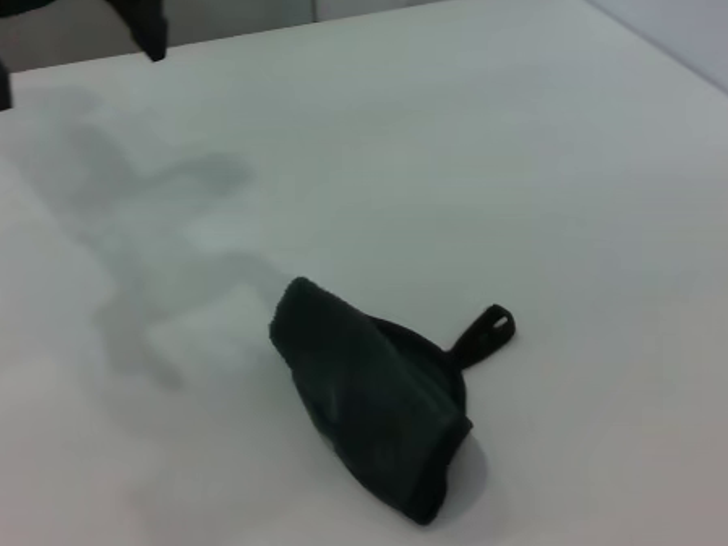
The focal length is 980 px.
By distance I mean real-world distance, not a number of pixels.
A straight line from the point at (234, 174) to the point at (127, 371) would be 7.3 inches long.
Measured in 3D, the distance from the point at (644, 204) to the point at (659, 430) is 7.2 inches.
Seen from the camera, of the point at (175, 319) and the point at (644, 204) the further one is the point at (644, 204).
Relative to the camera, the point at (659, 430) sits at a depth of 17.4 inches.
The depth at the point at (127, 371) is 18.7 inches.
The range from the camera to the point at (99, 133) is 26.0 inches.
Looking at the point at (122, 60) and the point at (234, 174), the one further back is the point at (122, 60).
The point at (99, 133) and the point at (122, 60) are 4.5 inches apart.
